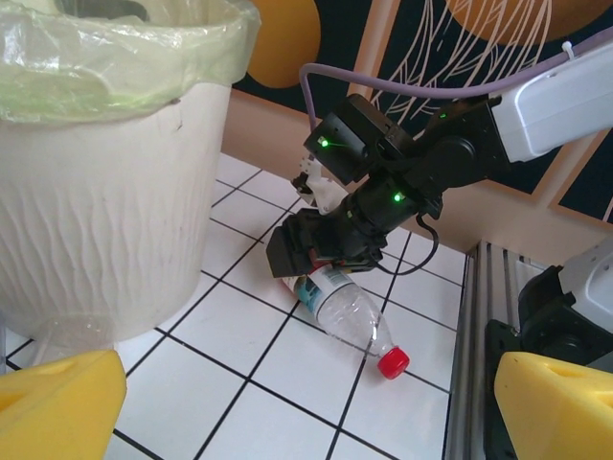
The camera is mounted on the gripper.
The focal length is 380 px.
Seen from the camera, point (249, 34) lies at a depth of 30 centimeters.
Of the two, point (66, 318) and point (99, 211), the one nearest the camera is point (99, 211).
For point (106, 167) versus point (76, 280), the deeper object is point (76, 280).
The camera depth at point (399, 185) is 34 centimeters.
distance from point (66, 318) to point (399, 185) is roughly 32 centimeters
The camera sees point (56, 368) at a depth of 8 centimeters.
Taking depth into account, point (106, 167) and point (76, 280) are 11 centimeters apart.
